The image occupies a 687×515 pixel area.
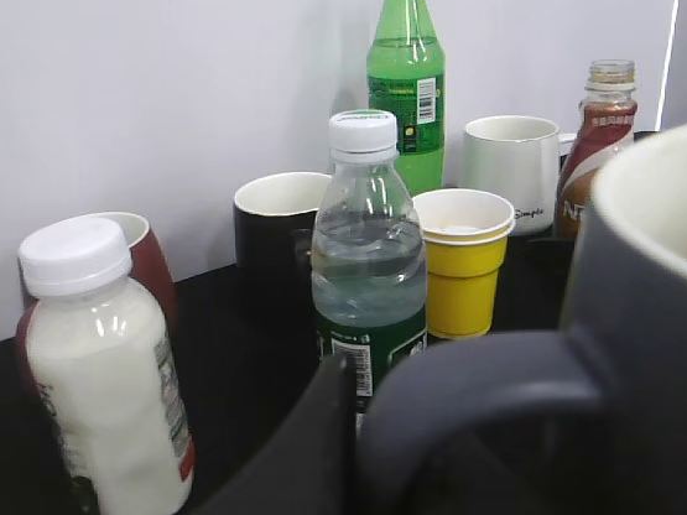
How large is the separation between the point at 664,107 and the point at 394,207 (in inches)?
27.31

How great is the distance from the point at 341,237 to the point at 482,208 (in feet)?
0.553

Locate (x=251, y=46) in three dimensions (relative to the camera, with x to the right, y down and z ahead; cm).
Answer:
(-7.1, -16.5, 47.3)

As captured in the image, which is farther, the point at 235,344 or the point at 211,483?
the point at 235,344

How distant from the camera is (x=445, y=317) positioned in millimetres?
401

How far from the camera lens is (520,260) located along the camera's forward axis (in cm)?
50.3

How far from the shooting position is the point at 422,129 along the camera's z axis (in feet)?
1.552

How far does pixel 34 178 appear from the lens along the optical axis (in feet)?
1.387

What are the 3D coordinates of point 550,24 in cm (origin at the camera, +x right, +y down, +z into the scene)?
(22.1, -24.9, 64.2)

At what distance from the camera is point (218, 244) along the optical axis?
0.518 metres

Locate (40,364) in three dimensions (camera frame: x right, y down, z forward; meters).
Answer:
(-0.119, 0.042, 0.247)

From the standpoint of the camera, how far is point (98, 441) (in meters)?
0.259

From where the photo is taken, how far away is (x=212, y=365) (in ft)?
1.281

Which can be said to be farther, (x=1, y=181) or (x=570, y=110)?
(x=570, y=110)

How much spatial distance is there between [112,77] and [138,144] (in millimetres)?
50

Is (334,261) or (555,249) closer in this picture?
(334,261)

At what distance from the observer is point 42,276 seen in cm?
23.4

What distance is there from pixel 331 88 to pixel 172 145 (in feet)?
0.481

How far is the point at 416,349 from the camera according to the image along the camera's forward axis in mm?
308

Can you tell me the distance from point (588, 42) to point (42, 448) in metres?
0.663

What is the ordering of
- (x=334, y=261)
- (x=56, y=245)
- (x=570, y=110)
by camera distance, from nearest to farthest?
(x=56, y=245) < (x=334, y=261) < (x=570, y=110)

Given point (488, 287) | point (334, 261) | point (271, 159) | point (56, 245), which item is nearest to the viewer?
point (56, 245)

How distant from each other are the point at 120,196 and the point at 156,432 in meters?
0.240
